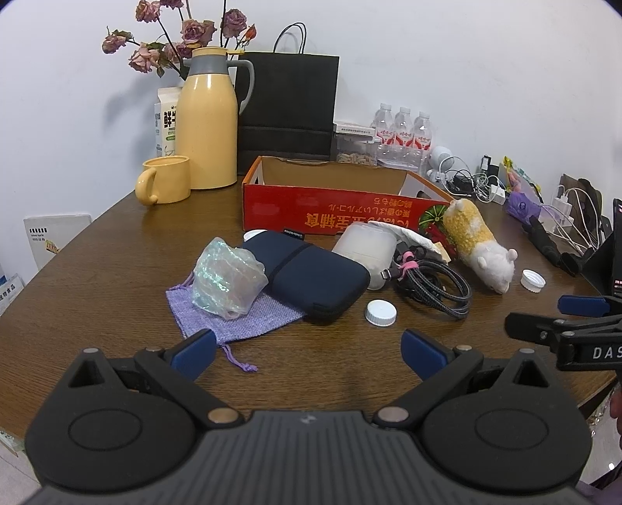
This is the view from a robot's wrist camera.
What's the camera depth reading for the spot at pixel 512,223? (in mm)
About 612 mm.

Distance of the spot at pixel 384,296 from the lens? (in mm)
About 298 mm from the camera.

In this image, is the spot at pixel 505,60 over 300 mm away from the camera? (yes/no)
yes

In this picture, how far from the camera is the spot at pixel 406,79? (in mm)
I'd say 720 mm.

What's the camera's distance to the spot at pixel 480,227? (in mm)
338 mm.

